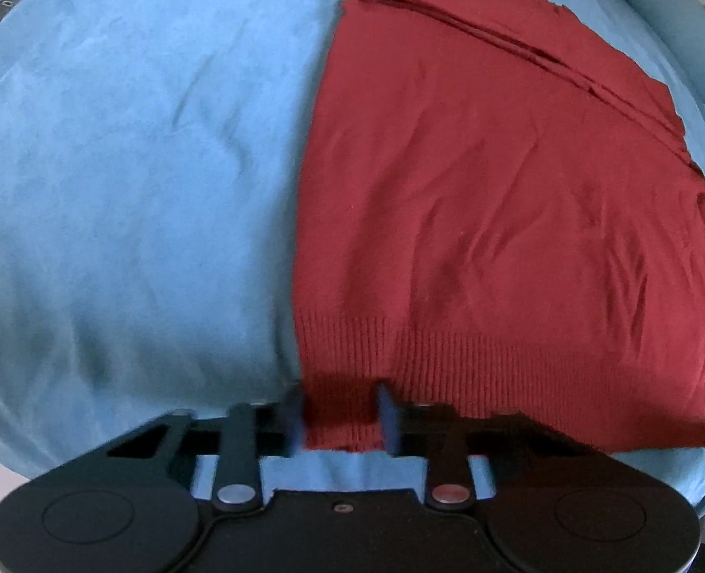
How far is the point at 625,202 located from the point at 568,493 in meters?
0.26

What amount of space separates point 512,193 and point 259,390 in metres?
0.17

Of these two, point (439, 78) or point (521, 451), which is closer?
point (521, 451)

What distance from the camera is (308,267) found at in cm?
15.7

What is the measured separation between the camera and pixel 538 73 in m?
0.25

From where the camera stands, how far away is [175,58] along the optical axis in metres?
0.20

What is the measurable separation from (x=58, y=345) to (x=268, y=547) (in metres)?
0.16

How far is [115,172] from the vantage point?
0.16 m

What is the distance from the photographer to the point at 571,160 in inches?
8.55

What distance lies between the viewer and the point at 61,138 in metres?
0.16

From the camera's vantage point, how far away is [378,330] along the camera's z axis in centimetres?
15.3

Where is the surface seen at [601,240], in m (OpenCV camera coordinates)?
(0.166, -0.033, 0.198)

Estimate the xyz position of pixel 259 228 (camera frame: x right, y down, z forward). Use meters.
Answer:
(-0.044, -0.028, 0.167)

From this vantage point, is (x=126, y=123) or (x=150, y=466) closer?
(x=150, y=466)

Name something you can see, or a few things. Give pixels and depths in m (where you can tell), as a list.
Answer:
- blue pillow (680,23)
- dark red knit garment (495,203): 0.186 m
- blue bed cover (120,188): 0.162 m

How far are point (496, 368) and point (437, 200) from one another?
0.09 m

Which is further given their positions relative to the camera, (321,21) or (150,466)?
(321,21)

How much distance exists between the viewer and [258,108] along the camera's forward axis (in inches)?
7.45
